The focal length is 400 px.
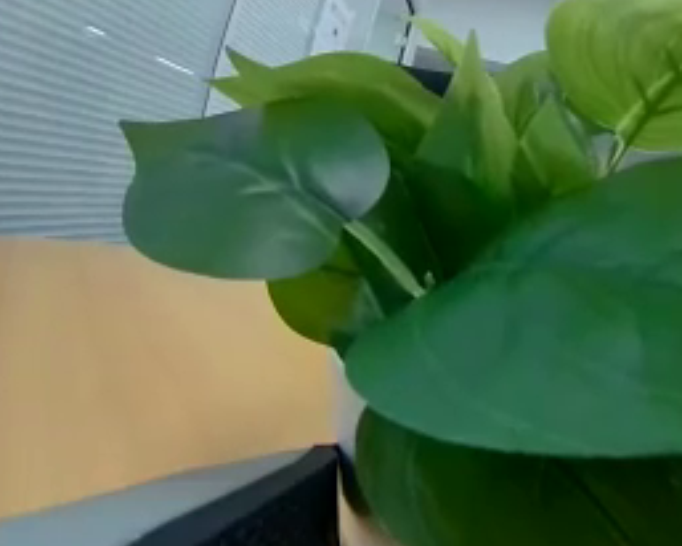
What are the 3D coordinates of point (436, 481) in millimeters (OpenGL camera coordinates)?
(18, -47, -84)

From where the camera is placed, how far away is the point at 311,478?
109mm

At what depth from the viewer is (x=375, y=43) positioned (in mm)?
2417

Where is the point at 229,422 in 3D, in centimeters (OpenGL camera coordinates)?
(-6.8, -8.6, -24.2)

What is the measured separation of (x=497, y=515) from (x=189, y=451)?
0.179 m

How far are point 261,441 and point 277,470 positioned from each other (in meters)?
0.131

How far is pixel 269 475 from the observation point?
10.5 cm

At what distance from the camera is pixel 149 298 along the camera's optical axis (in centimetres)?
43.5

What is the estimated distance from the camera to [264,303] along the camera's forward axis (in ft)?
1.553

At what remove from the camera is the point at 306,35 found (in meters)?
1.566

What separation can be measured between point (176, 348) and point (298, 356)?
96 mm

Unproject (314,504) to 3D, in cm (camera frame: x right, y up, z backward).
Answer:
(-1.1, -6.5, -11.0)

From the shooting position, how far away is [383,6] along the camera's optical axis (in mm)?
2348

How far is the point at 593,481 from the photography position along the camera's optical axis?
0.219 feet

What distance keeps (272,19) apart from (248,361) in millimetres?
1382

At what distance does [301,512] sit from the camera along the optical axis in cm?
10.5
